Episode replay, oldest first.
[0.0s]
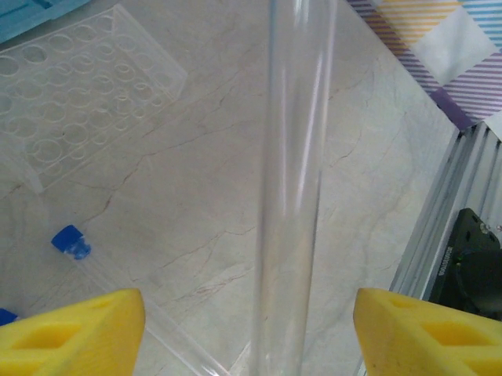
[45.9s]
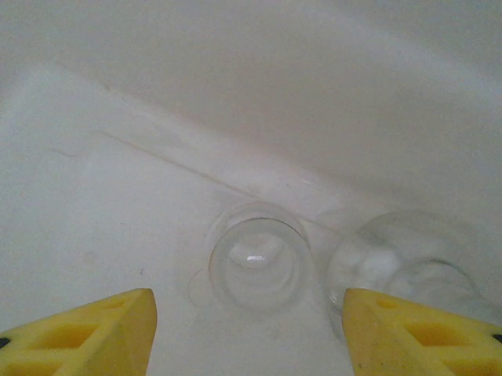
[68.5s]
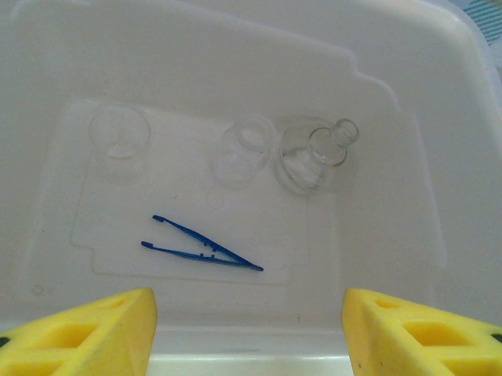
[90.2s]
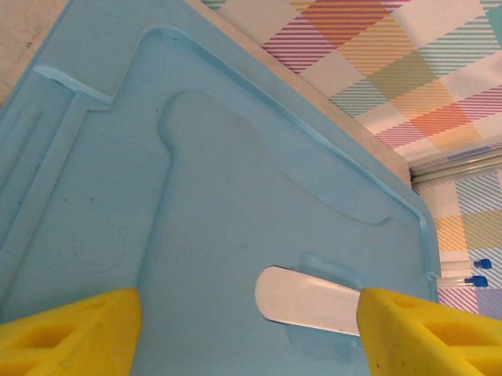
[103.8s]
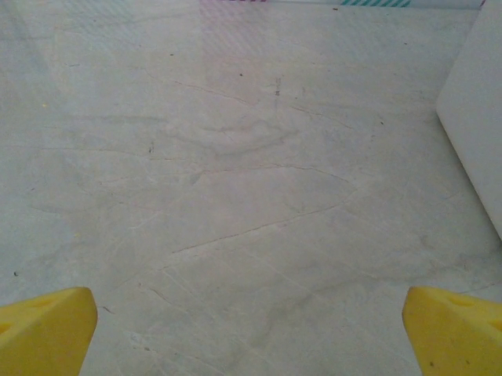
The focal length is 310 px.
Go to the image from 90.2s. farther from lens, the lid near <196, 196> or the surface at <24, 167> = lid near <196, 196>
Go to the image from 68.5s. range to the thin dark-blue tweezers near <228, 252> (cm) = 28.2
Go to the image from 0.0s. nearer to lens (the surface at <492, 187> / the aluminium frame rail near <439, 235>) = aluminium frame rail near <439, 235>
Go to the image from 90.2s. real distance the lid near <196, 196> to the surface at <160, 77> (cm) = 5.2
